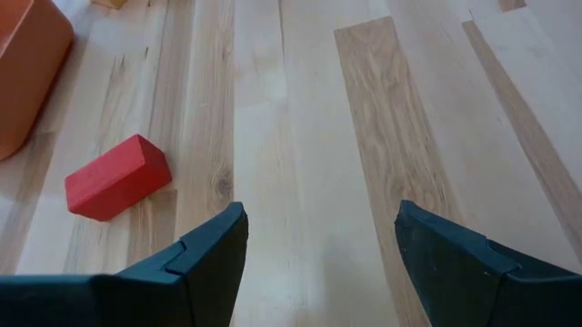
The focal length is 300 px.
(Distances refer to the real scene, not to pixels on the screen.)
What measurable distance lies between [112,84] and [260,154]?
0.605ft

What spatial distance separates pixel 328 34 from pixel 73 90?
10.24 inches

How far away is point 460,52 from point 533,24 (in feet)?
0.167

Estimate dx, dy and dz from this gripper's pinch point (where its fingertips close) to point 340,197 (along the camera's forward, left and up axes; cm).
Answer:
(7.4, -1.9, 0.0)

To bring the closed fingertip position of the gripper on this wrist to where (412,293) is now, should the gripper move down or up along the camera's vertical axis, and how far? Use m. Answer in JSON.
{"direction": "down", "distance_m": 0.048}

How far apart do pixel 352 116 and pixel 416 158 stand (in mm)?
51

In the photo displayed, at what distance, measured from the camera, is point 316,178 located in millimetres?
192

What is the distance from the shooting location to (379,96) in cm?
20.7

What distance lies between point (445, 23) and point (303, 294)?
21.7 centimetres

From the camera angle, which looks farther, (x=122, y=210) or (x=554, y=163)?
(x=122, y=210)

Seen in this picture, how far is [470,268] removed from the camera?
0.067 meters

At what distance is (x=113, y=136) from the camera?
254 mm

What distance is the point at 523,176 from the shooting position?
0.163 m

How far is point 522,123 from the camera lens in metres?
0.175

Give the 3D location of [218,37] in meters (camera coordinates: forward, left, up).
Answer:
(0.275, 0.070, 0.121)

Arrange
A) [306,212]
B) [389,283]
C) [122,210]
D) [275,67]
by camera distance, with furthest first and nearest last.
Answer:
1. [275,67]
2. [122,210]
3. [306,212]
4. [389,283]

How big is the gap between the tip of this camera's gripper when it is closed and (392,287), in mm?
78

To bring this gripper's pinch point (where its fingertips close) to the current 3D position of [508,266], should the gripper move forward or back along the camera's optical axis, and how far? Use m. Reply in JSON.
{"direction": "back", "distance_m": 0.049}

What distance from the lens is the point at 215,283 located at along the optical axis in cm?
7.3

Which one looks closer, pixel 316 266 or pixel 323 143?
pixel 316 266

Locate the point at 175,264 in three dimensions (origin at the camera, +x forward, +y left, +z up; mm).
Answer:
(62, 25, -21)

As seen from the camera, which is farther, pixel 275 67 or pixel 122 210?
pixel 275 67

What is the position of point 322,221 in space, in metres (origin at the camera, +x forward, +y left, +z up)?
(0.180, -0.017, -0.033)

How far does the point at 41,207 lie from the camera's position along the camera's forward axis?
0.786 feet

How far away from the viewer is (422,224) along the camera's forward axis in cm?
8.6

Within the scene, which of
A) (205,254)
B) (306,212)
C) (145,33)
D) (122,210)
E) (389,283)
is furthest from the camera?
(145,33)

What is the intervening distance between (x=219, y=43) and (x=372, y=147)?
0.578 ft
